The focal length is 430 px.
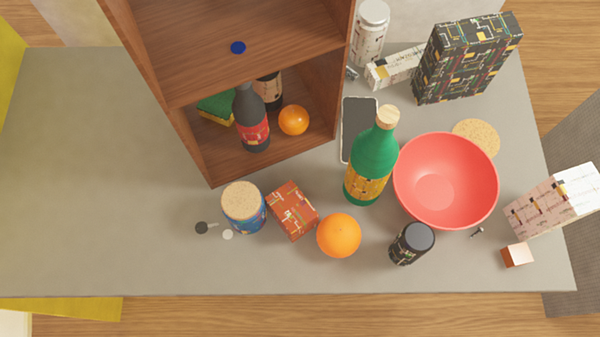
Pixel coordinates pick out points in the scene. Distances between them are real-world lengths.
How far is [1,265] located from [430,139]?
2.797 ft

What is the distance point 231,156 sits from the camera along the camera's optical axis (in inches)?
34.63

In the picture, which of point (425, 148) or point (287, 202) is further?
point (425, 148)

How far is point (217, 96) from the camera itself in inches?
35.26

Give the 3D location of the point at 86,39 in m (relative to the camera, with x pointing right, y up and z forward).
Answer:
(-0.593, 0.357, 1.185)

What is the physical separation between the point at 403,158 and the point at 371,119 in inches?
4.88

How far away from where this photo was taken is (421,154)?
853 mm

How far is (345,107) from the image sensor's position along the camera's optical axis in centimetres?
91.9

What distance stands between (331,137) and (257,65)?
0.335 m

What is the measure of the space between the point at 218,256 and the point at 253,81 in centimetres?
34.2

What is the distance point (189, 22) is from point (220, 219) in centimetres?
37.9

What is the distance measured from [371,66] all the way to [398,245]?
40.2cm

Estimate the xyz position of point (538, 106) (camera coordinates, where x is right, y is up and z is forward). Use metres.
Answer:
(1.001, 0.261, 1.797)

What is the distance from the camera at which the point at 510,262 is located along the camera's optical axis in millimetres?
776

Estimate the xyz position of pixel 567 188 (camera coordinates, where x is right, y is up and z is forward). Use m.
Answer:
(0.411, -0.031, 0.657)

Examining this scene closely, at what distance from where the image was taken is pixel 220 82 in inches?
22.93

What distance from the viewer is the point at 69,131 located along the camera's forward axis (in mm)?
913

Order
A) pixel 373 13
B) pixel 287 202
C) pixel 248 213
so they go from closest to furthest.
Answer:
pixel 248 213 < pixel 287 202 < pixel 373 13

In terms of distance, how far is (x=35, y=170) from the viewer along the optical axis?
2.887 ft

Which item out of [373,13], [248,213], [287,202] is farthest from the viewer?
[373,13]

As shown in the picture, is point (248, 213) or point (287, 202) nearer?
point (248, 213)

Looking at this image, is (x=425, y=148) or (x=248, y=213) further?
(x=425, y=148)

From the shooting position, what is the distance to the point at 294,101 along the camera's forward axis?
0.928 meters
